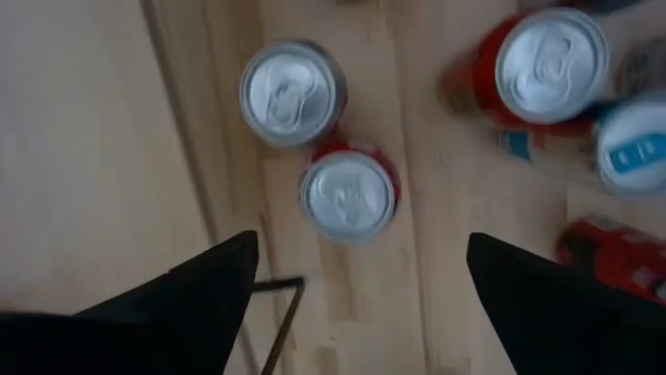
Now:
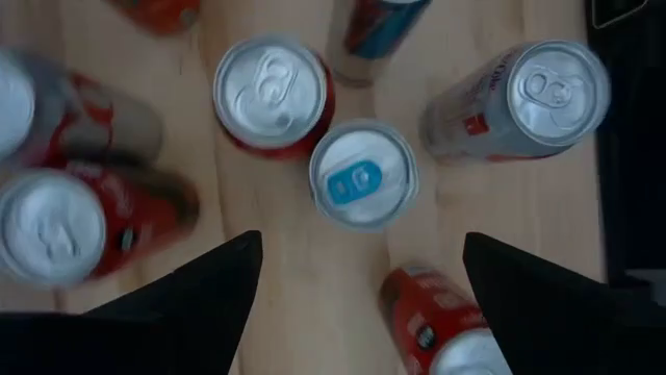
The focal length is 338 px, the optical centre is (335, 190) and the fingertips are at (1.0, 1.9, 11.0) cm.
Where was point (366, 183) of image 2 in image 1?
[651, 154]
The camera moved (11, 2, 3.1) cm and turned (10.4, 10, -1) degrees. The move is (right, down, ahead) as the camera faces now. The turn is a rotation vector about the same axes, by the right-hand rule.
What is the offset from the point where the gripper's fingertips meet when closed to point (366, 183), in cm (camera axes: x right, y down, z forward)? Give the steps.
Match in image 1: (651, 154)
Lens distortion: small
With the camera's turn undone = (651, 154) rotated by (-10.4, -10, 1) degrees = (555, 221)
Disparity in x = 555 − 366 = 189 px
Pixels from centre = 555 − 335 = 220 px
Depth = (focal length × move right − pixels from centre × move ahead) / disparity = (338 × 11 − 220 × 3.1) / 189 = (3718 − 682) / 189 = 3036 / 189 = 16.1 cm
Right of the camera = (x − centre x) × depth / focal length = (366 − 335) × 16.1 / 338 = 1.5 cm
Down from the camera = (y − centre y) × depth / focal length = (183 − 190) × 16.1 / 338 = -0.3 cm
Offset = (right, down, depth) − fingertips = (1.5, -0.3, 16.1) − (1.0, 1.9, 11.0) = (0.5, -2.2, 5.1) cm
Would closing now pinch that exact spot? no
